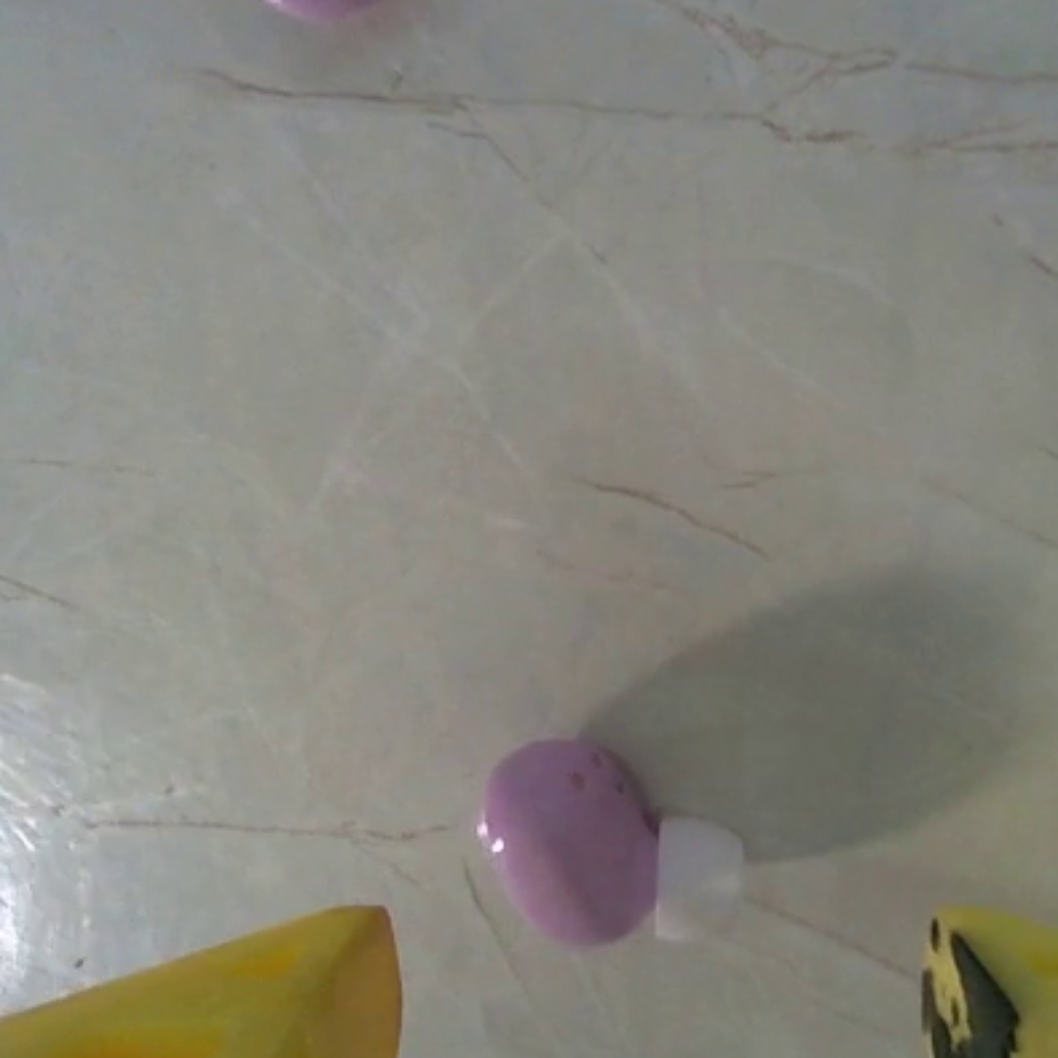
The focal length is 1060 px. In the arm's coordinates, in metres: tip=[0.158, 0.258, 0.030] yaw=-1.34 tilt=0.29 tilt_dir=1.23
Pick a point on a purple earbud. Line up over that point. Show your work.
Purple earbud: pixel (574, 845)
Spot straight below the gripper: (703, 848)
Gap right in the image ≈ -0.011 m
Gap up in the image ≈ 0.005 m
Image right, in the arm's axes = (cos(yaw), sin(yaw)) = (cos(-1.34), sin(-1.34)) = (0.229, -0.973)
Image up, in the arm's axes = (-sin(yaw), cos(yaw)) = (0.973, 0.229)
Move = gap right × image right + gap up × image up = -0.011 × (0.229, -0.973) + 0.005 × (0.973, 0.229) = (0.002, 0.012) m
Goal = tip + move = (0.158, 0.258) + (0.002, 0.012) = (0.160, 0.270) m
Distance to move = √(0.002² + 0.012²) = 0.012 m
Already lined up (within 0.02 m)? 0.012 < 0.02, so yes
